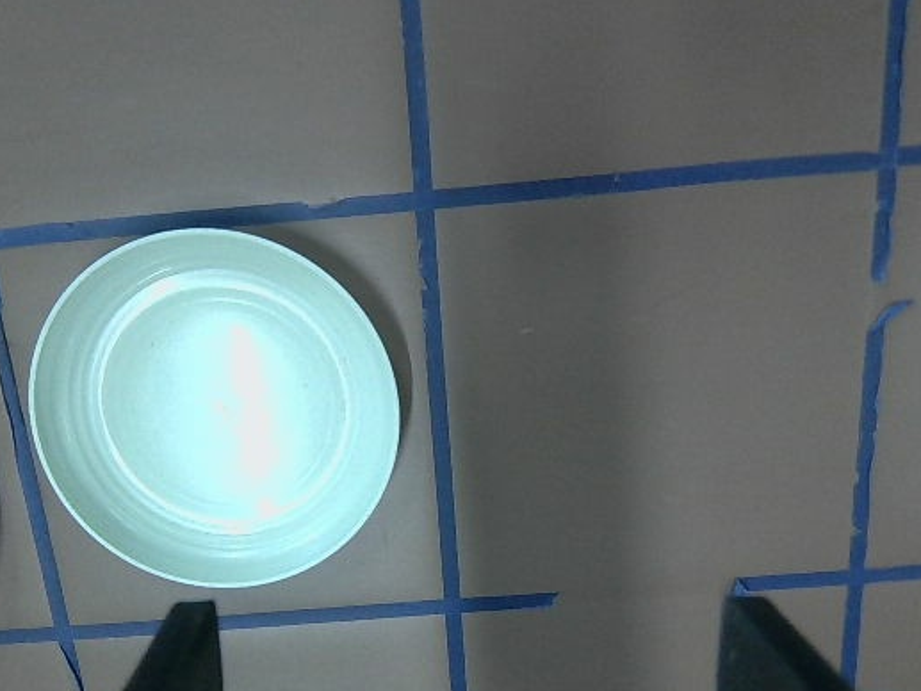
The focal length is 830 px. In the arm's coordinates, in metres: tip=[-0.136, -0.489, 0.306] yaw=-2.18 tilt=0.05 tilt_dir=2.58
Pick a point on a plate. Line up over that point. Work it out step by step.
Plate: at (212, 394)
Where the gripper would land: (440, 346)
Gap right in the picture ≈ -0.125 m
Gap up in the picture ≈ -0.025 m
Picture right, in the arm's axes = (cos(yaw), sin(yaw)) = (cos(-2.18), sin(-2.18)) = (-0.572, -0.820)
Picture up, in the arm's axes = (-sin(yaw), cos(yaw)) = (0.820, -0.572)
Move = gap right * picture right + gap up * picture up = -0.125 * (-0.572, -0.820) + (-0.025) * (0.820, -0.572) = (0.051, 0.117) m
New position = tip + move = (-0.136, -0.489) + (0.051, 0.117) = (-0.085, -0.372) m
Distance to move = sqrt(0.051^2 + 0.117^2) = 0.128 m
Lined up before moving (within 0.02 m)? 0.128 >= 0.02, so no
